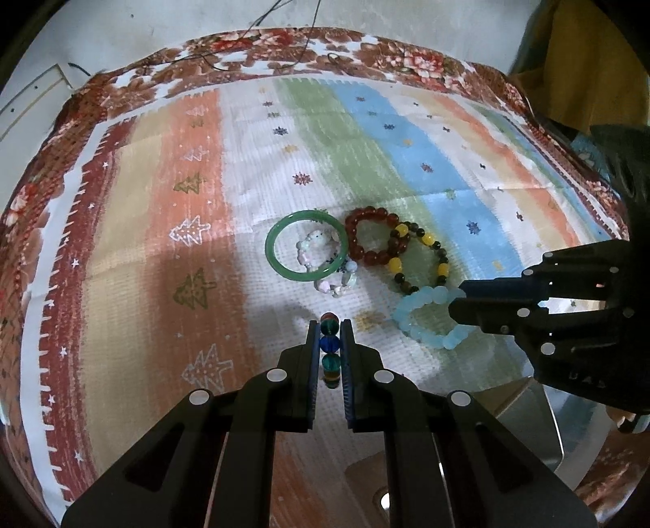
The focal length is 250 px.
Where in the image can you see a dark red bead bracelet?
(376, 240)

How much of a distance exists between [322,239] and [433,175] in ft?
0.689

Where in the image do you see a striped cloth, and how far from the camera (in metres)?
(183, 203), 0.234 metres

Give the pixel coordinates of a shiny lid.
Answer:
(528, 427)

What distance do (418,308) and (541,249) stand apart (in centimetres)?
28.1

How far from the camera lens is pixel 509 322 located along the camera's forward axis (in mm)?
101

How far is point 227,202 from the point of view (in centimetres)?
24.3

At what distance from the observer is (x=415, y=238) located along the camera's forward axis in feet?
0.845

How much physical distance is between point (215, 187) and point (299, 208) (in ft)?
0.334

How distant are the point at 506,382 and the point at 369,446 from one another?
153 mm

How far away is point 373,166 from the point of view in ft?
1.015

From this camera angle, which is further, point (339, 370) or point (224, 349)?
point (224, 349)

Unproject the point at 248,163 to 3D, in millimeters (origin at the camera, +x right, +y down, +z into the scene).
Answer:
(-100, -131, 279)

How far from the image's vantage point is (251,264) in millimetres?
212

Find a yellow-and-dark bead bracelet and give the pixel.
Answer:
(421, 260)

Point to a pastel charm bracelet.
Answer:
[325, 260]

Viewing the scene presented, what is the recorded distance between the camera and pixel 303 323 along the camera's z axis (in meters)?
0.193

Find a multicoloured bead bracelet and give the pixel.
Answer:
(329, 344)

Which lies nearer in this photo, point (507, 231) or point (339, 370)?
point (339, 370)

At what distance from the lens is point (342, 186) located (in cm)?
28.0

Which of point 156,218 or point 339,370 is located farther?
point 156,218

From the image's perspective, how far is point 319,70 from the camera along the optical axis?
0.497 metres

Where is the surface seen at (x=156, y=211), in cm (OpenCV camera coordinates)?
(-19.1, -6.3, 22.4)
